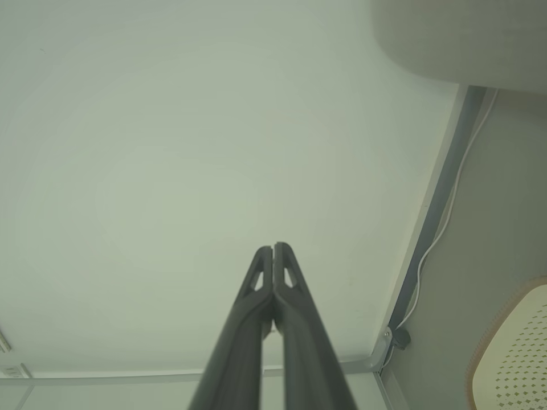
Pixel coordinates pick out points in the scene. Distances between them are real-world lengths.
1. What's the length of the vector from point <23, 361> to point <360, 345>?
Around 116.3 centimetres
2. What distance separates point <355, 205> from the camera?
Around 73.7 centimetres
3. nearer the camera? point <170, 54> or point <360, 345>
Point <170, 54>
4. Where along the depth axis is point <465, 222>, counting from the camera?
Around 67.9 centimetres
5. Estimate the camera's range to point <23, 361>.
Around 85.8 centimetres
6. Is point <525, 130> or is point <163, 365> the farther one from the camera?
Point <163, 365>
